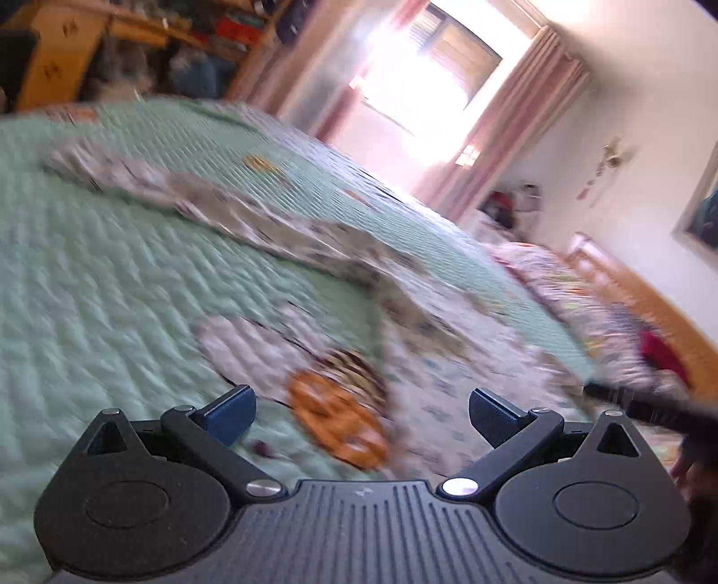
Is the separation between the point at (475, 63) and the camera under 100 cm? No.
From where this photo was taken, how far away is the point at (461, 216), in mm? 2563 mm.
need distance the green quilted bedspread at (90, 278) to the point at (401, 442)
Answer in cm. 20.7 cm.
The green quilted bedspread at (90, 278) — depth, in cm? 14.0 cm.
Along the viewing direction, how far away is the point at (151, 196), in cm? 23.9 cm.
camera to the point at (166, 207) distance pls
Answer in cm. 24.3 cm.
